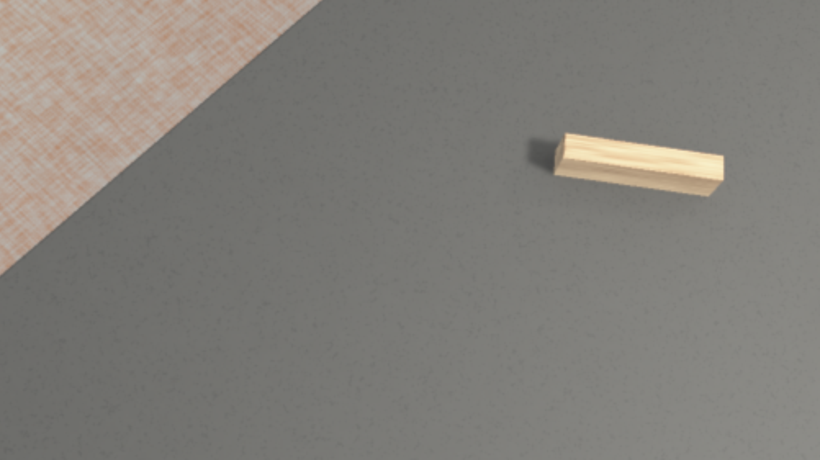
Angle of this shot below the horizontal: 70°
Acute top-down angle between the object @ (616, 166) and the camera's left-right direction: 6°
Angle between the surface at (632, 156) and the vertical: 89°
